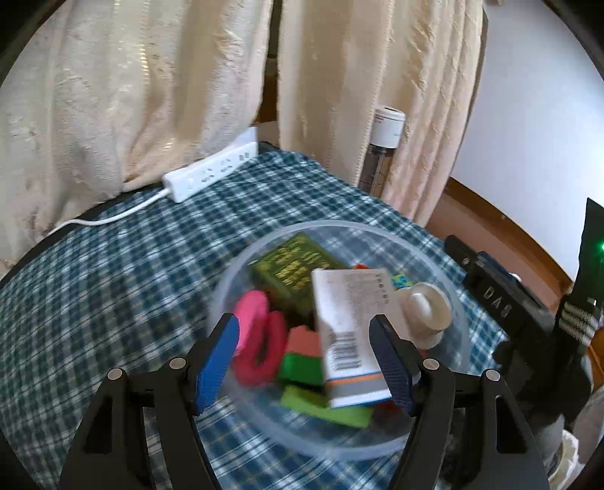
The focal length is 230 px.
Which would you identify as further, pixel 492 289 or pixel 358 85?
pixel 358 85

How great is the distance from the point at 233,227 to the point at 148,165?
217 mm

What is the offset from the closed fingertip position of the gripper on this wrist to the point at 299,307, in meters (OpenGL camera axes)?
(-0.003, -0.005, -0.045)

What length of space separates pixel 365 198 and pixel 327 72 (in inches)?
11.79

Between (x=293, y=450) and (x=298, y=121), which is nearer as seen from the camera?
(x=293, y=450)

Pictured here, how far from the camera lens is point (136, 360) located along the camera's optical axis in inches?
6.07

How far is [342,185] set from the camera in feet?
1.239

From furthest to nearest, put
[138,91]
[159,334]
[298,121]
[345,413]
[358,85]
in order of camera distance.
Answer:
[298,121]
[358,85]
[138,91]
[159,334]
[345,413]

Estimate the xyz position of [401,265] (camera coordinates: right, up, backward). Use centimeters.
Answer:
(11.7, -1.2, -25.7)

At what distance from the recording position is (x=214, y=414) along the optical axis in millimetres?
138

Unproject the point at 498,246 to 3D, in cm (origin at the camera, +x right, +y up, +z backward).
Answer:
(174.7, 7.7, -153.7)

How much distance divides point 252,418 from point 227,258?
17.3 centimetres

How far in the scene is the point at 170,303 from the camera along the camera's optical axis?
201 mm

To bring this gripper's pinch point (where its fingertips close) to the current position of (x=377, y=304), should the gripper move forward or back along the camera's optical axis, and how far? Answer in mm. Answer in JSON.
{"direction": "forward", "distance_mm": 29}

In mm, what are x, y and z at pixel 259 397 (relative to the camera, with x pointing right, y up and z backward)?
(-33, -110, -153)

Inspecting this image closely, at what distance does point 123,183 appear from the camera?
29.3cm

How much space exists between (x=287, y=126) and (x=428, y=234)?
0.375m

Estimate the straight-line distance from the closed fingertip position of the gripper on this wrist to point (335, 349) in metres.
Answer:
0.031

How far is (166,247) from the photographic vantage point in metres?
0.253

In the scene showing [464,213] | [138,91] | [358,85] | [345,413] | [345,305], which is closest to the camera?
[345,413]

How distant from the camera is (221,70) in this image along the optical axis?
220 mm

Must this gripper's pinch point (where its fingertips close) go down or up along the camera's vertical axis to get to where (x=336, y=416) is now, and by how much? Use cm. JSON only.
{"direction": "down", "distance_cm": 6.9}

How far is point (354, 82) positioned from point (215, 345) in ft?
1.644

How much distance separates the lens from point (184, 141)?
0.296m

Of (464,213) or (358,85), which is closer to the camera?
(358,85)

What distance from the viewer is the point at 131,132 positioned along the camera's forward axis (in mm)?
252

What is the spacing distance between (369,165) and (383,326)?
0.567m
